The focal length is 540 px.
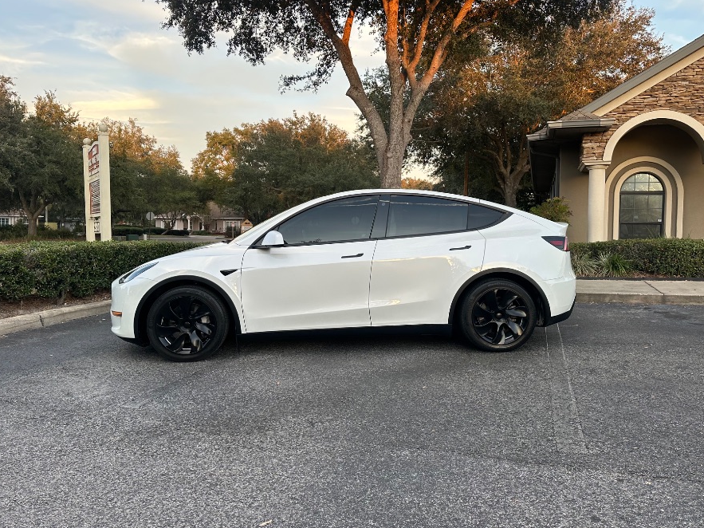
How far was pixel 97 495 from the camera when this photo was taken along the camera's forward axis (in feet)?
8.73

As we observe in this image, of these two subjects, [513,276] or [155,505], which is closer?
[155,505]

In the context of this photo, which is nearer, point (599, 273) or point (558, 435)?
point (558, 435)

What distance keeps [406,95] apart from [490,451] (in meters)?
26.1

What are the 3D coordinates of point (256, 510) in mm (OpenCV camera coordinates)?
(-441, 1138, 2500)

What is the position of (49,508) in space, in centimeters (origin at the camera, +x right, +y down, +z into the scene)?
(-142, 115, 256)

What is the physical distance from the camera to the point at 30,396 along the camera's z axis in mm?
4152

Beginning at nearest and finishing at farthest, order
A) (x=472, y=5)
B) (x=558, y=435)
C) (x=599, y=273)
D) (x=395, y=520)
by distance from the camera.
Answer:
1. (x=395, y=520)
2. (x=558, y=435)
3. (x=599, y=273)
4. (x=472, y=5)

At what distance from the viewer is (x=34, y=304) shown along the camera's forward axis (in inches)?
304

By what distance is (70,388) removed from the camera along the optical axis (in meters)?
4.32

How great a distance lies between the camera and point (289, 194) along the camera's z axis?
43.9m

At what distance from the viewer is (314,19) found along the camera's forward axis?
14.7 m

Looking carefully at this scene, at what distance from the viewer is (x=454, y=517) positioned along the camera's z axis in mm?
2407

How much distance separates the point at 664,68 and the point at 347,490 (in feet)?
42.9

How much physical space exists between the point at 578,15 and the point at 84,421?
14910 millimetres

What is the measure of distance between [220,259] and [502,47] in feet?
46.9

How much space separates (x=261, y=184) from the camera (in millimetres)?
44440

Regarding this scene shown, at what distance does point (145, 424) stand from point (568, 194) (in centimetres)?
1401

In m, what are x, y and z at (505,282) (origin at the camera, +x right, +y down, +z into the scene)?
(1.47, 0.18, 5.13)

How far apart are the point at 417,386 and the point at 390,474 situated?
147cm

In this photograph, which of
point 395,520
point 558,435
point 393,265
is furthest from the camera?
point 393,265

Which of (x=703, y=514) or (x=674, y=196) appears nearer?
(x=703, y=514)

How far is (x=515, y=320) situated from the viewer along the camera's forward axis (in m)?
5.22
